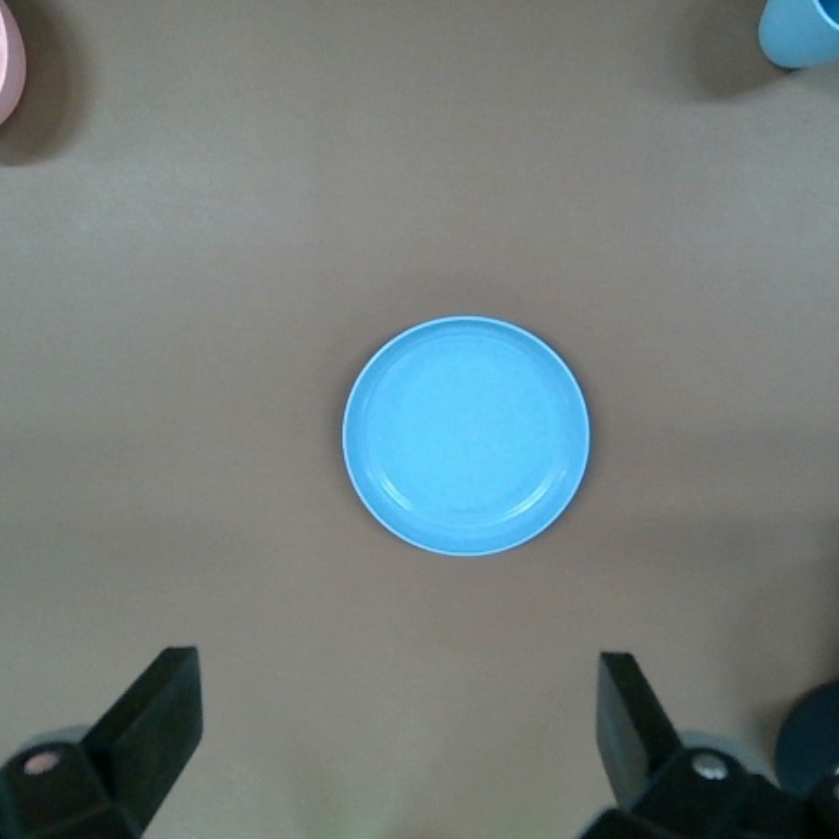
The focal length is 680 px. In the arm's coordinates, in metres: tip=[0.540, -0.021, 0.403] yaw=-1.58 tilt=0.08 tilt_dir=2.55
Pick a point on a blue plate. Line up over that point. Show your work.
Blue plate: pixel (467, 420)
Where the gripper would land: (452, 407)
Offset right in the picture ~ 0.012 m
Offset up in the picture ~ -0.011 m
Picture right, in the arm's axes = (cos(yaw), sin(yaw)) = (cos(-1.58), sin(-1.58)) = (-0.009, -1.000)
Picture up, in the arm's axes = (-sin(yaw), cos(yaw)) = (1.000, -0.009)
Move = offset right * picture right + offset up * picture up = 0.012 * (-0.009, -1.000) + (-0.011) * (1.000, -0.009) = (-0.011, -0.012) m
New position = tip + move = (0.540, -0.021) + (-0.011, -0.012) = (0.529, -0.033) m
Distance to move = sqrt((-0.011)**2 + (-0.012)**2) = 0.016 m
Lined up before moving (within 0.02 m)? 0.016 < 0.02, so yes
